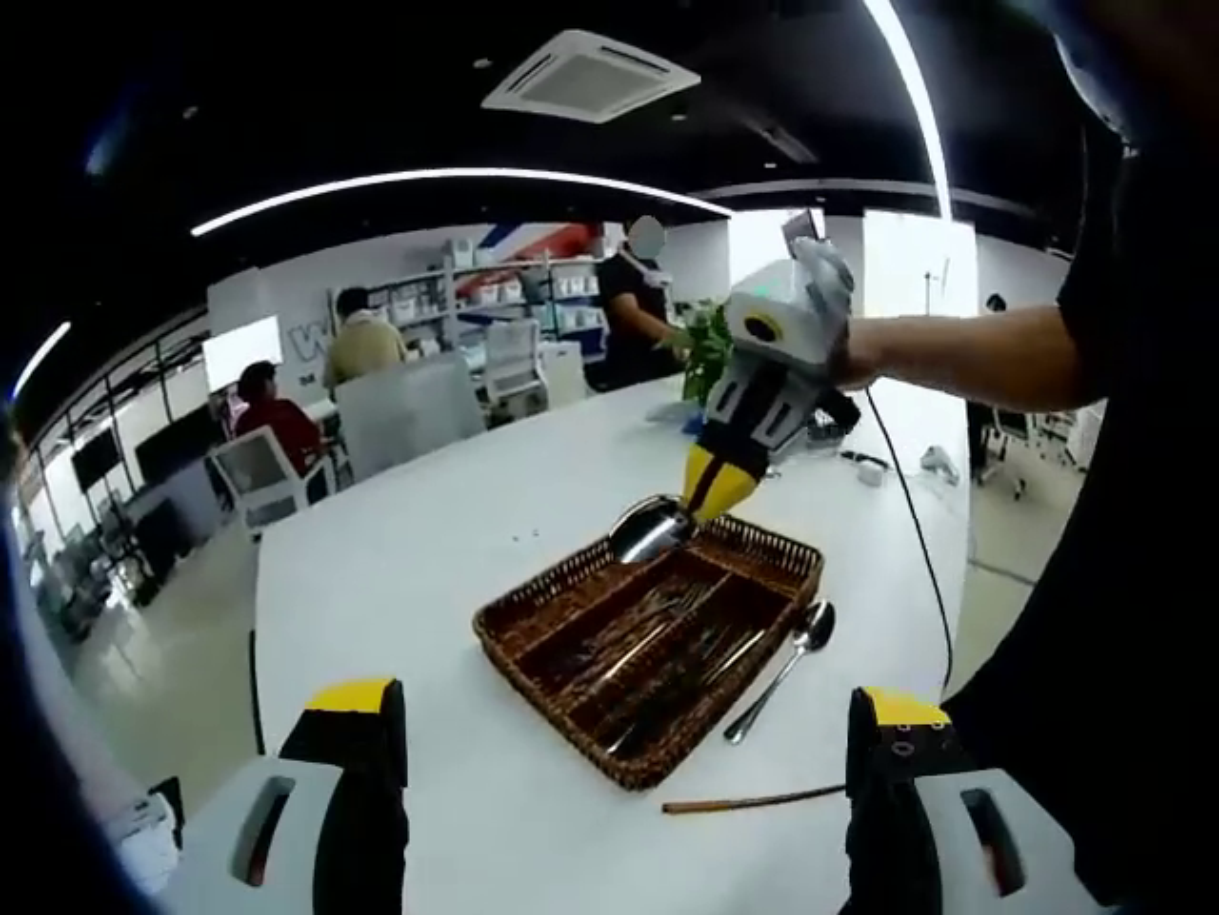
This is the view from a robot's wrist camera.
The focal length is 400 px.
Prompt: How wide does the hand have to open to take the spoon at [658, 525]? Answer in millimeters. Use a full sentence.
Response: For the spoon at [658, 525], the width is 37 millimeters.

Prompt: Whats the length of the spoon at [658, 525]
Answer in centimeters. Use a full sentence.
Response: Physically, the spoon at [658, 525] is about 5.7 centimeters in length.

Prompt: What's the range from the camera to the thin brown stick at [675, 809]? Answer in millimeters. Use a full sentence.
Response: Seen from the camera, the thin brown stick at [675, 809] lies at a depth of 249 millimeters.

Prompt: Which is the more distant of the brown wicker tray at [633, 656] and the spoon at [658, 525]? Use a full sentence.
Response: Looking at the brown wicker tray at [633, 656] and the spoon at [658, 525], the one further back is the brown wicker tray.

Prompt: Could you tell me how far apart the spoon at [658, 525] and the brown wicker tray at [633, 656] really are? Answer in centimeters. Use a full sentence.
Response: The actual distance between the spoon at [658, 525] and the brown wicker tray at [633, 656] is close to 17.7 centimeters.

